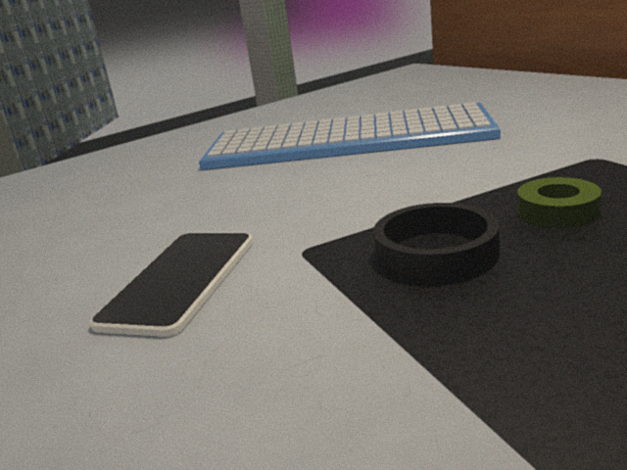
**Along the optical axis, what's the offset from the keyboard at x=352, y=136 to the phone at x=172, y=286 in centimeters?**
-27.6

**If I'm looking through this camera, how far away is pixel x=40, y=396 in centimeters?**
36.9

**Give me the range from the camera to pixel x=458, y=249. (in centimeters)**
42.1

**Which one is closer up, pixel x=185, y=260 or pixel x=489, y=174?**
pixel x=185, y=260

